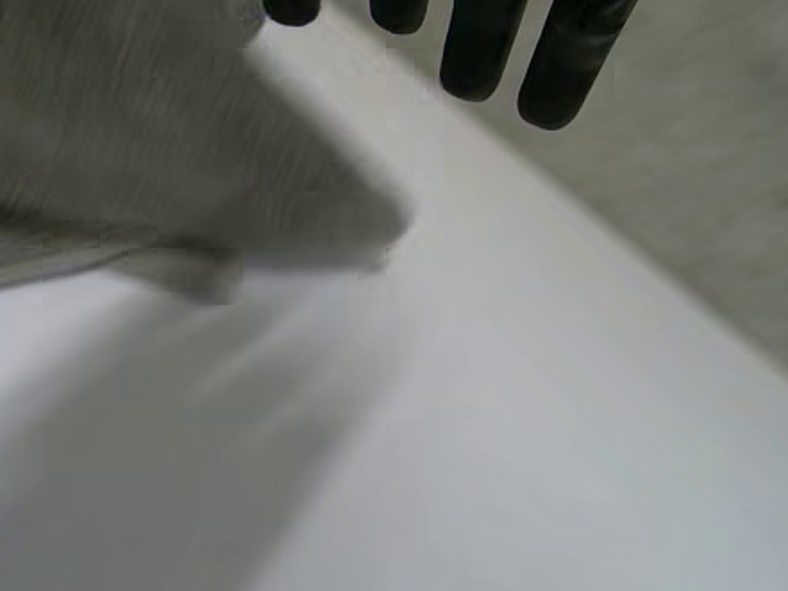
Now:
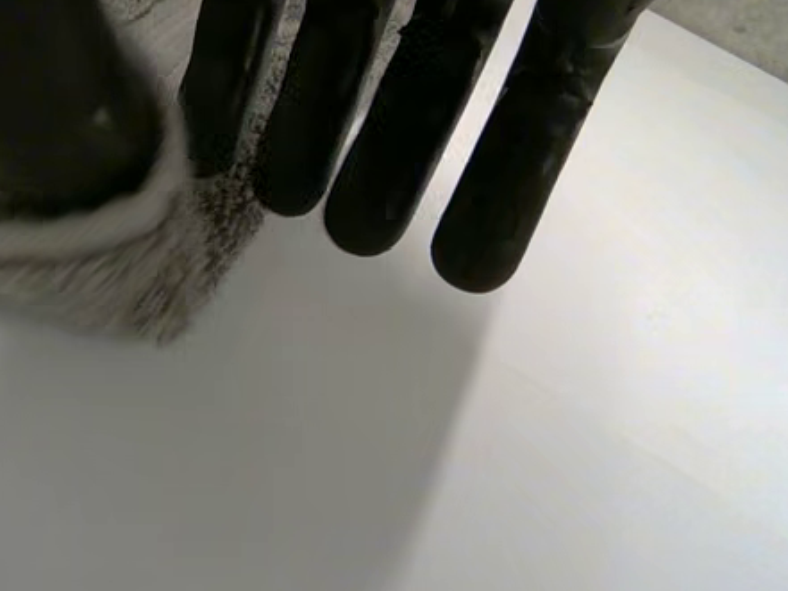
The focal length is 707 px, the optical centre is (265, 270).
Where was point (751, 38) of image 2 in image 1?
out of view
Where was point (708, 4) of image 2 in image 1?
[761, 313]
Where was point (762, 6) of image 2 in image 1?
out of view
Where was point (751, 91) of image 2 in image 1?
out of view
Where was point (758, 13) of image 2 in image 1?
out of view
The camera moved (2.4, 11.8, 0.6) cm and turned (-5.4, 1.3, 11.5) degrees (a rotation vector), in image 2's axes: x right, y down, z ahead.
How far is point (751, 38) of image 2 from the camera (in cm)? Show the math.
Match in image 1: out of view, so can't triangulate
Depth by eye ≈ 56.2 cm
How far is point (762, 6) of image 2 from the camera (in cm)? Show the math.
Match in image 1: out of view, so can't triangulate
Depth by eye ≈ 54.9 cm
